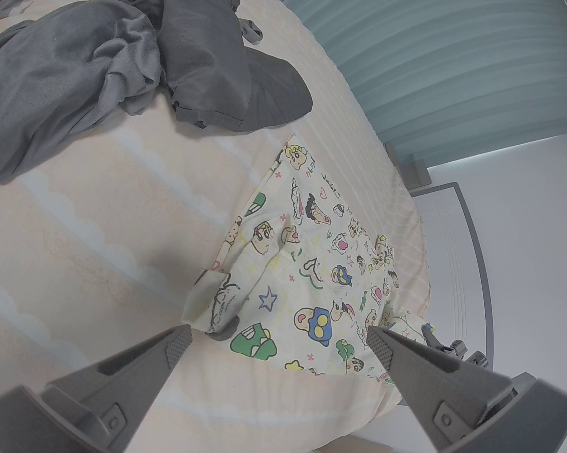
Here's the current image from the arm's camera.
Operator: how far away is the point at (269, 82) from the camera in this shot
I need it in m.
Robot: ~0.242 m
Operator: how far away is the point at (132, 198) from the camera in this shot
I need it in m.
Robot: ~0.121 m
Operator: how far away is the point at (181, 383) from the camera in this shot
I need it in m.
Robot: ~0.108 m
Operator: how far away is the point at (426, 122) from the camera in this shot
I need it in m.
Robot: ~1.196 m
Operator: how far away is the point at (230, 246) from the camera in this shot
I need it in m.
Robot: ~0.174 m
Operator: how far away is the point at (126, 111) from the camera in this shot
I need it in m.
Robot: ~0.122 m
